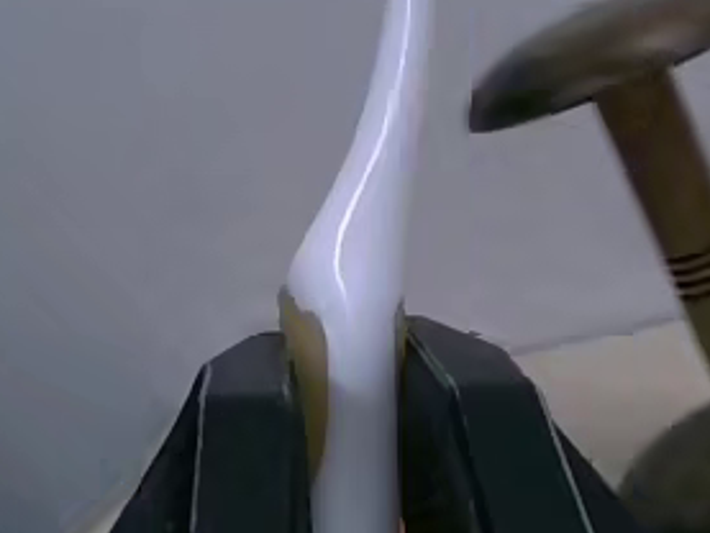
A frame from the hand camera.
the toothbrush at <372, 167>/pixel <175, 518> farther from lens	The toothbrush at <372, 167>.
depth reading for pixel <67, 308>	804 mm.
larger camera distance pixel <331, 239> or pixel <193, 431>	Pixel <331, 239>.
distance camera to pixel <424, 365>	84 mm.
